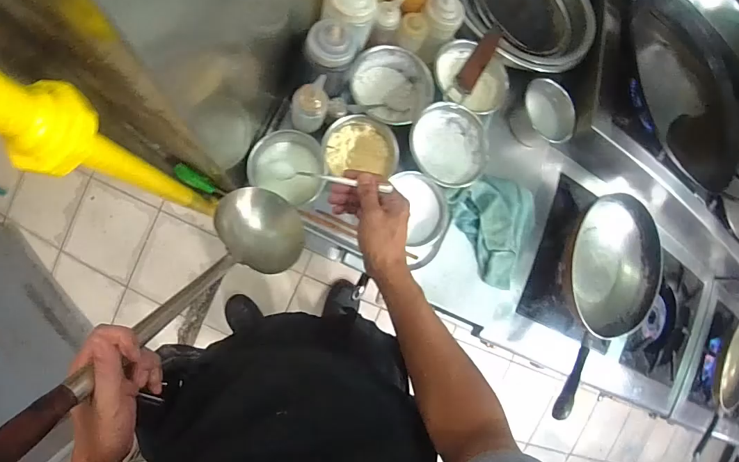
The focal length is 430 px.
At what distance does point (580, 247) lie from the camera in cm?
84.8

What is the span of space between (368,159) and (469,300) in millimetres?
324

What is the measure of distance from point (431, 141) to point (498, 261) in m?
0.25

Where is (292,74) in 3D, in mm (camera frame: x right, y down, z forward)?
(-122, -264, 681)

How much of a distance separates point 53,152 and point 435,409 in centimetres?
43.1

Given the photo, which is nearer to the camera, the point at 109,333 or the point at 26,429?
the point at 26,429

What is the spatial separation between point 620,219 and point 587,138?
20.5cm

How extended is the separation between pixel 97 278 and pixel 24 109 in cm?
141.7

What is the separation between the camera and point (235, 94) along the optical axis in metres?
0.62

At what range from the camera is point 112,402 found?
267mm

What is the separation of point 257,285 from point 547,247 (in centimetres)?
96.3

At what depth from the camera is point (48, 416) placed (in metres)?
0.22

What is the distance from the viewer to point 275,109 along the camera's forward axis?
2.323 ft

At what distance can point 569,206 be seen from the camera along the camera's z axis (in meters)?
0.84

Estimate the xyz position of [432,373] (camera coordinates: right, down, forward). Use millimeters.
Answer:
(76, 155, 454)

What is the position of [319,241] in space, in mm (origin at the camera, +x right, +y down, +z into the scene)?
(-87, 19, 751)

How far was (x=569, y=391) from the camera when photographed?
0.67 meters

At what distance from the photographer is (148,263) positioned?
1319 mm

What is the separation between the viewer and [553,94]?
0.73 m

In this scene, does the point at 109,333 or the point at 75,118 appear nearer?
the point at 75,118
